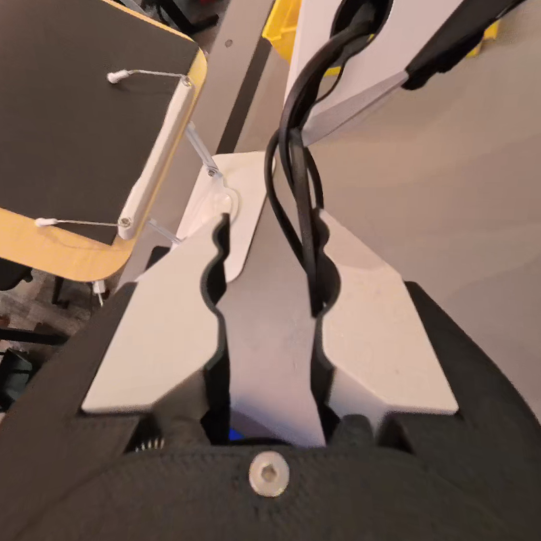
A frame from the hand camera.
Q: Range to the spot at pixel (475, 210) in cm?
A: Close to 34.1 centimetres.
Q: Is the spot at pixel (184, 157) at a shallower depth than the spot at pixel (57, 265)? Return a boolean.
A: False
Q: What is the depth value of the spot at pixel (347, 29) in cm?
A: I'd say 13.2 centimetres.
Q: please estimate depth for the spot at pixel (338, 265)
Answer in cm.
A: 9.9 centimetres or so.
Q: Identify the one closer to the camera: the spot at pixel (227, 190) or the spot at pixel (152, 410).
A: The spot at pixel (152, 410) is closest.
